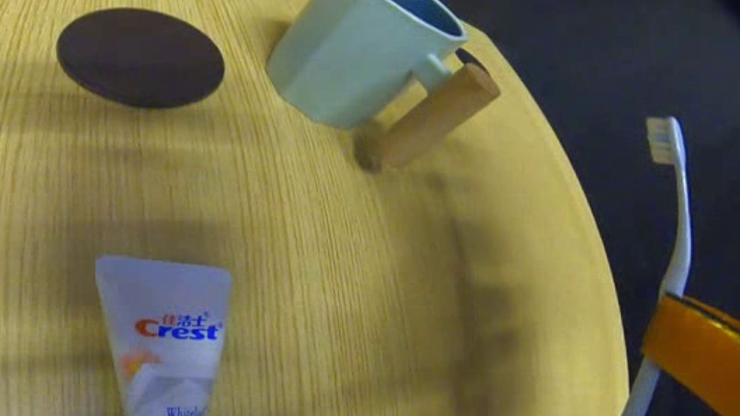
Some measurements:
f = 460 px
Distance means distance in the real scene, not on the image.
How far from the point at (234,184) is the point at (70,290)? approx. 3.9 inches
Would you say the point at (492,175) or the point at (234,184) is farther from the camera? the point at (492,175)
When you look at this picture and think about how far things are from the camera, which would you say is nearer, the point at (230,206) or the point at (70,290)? the point at (70,290)
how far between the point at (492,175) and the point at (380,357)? approx. 9.2 inches
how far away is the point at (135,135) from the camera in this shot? approx. 7.7 inches
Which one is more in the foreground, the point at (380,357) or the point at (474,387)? the point at (380,357)
